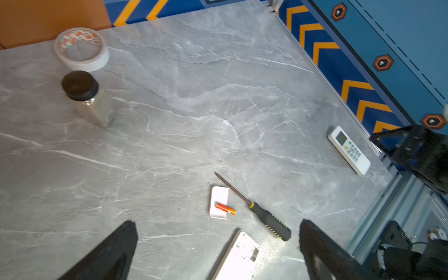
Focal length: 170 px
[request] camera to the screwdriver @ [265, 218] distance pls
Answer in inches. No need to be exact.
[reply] Around 14 inches.
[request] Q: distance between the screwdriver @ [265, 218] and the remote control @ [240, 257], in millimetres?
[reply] It comes to 83 millimetres.
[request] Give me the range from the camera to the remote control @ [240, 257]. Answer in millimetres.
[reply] Maybe 322 millimetres.
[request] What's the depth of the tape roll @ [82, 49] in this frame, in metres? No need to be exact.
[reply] Depth: 0.36 metres.
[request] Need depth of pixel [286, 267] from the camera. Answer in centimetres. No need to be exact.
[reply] 36 centimetres, roughly.
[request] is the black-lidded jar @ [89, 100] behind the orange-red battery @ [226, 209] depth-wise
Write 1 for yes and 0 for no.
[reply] 0
